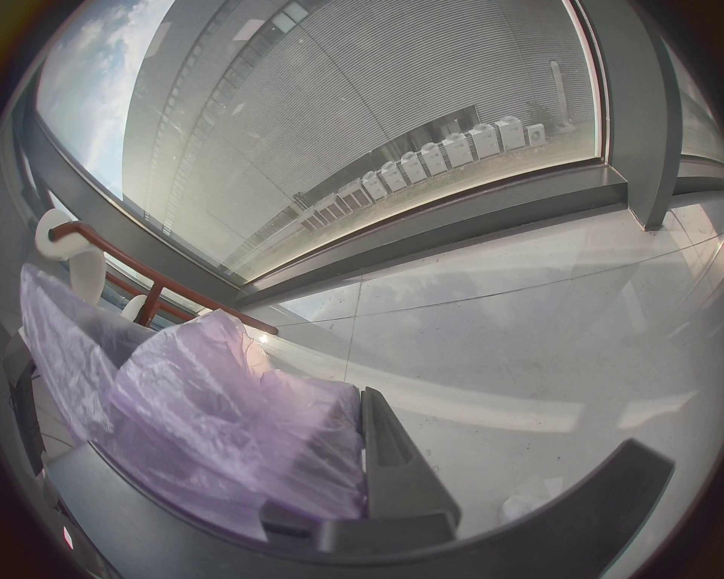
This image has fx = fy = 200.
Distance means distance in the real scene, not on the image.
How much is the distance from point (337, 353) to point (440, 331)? Somewhere around 22.9 cm.
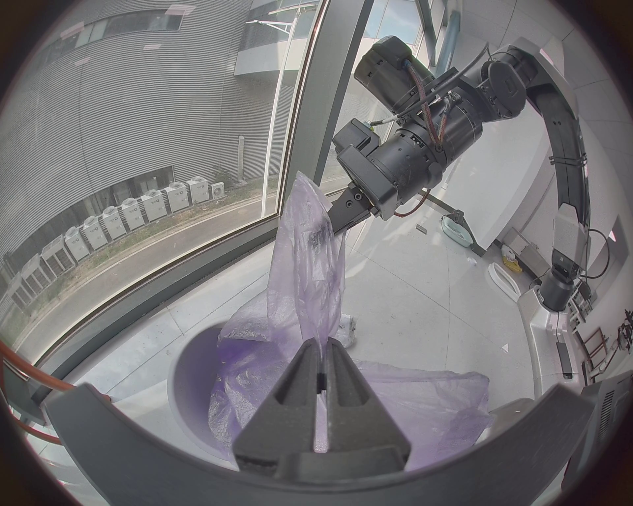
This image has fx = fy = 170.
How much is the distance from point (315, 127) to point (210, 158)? Somewhere around 37.1 cm.
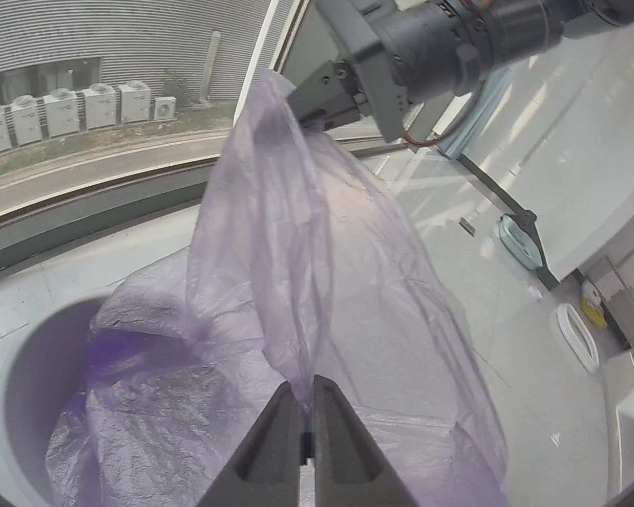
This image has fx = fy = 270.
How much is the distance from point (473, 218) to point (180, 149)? Somewhere around 162.6 cm.
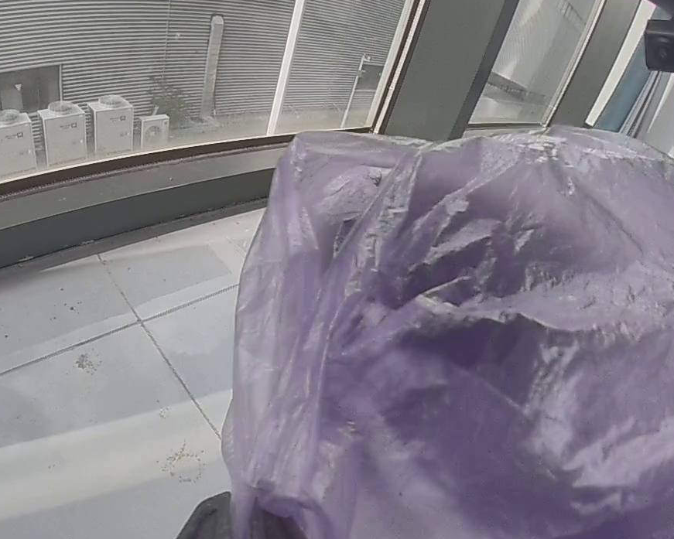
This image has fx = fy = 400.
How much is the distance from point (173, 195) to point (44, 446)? Somewhere around 32.9 cm.
